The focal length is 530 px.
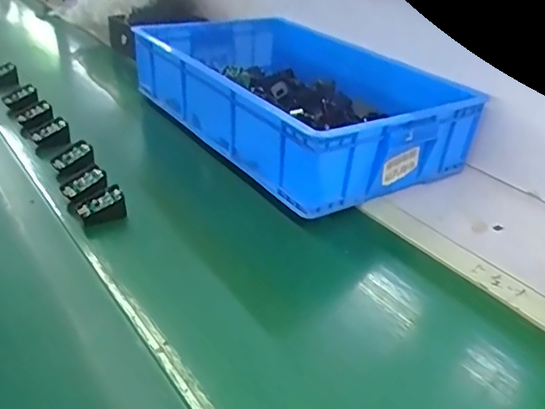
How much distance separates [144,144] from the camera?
3.673 ft

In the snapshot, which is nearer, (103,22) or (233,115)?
(233,115)

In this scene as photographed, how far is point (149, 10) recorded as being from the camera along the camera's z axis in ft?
5.087

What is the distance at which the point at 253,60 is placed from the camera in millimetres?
1352

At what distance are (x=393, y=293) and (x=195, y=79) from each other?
1.853ft

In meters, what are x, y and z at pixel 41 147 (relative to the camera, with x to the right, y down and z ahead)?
(-0.430, -0.107, 0.986)

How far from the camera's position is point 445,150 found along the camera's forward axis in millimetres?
926

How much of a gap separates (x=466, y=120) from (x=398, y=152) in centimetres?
16.8

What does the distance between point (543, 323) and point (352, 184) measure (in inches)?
12.66

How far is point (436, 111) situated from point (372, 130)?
150 mm

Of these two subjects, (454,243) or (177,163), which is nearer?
(454,243)

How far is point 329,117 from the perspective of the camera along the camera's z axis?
104.6 cm

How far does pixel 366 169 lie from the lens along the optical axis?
0.817 meters

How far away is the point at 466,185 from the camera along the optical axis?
3.111ft

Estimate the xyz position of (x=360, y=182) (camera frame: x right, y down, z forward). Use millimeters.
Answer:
(138, -34, 827)

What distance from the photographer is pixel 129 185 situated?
2.716 ft

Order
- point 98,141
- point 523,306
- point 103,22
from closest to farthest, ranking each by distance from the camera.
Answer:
point 523,306 → point 98,141 → point 103,22

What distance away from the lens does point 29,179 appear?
820 mm

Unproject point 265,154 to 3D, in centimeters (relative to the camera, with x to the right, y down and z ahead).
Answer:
(-1.2, -8.0, 85.1)

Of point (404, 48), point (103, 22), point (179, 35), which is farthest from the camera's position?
point (404, 48)

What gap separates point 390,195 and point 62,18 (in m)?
1.872

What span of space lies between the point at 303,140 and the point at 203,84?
30.4 cm
